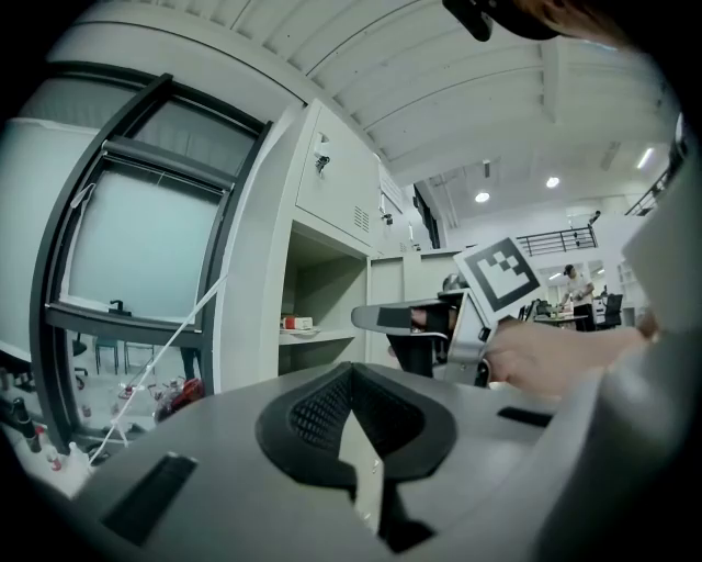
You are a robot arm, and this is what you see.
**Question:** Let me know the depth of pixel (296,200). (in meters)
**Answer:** 0.296 meters

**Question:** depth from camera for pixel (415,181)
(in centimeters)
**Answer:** 167.2 centimeters

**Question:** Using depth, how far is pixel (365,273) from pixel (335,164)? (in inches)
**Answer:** 12.6 inches

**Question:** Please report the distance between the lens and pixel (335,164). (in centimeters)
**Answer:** 39.6 centimeters

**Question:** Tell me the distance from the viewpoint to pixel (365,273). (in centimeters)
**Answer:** 47.4 centimeters

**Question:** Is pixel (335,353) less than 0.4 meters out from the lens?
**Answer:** no

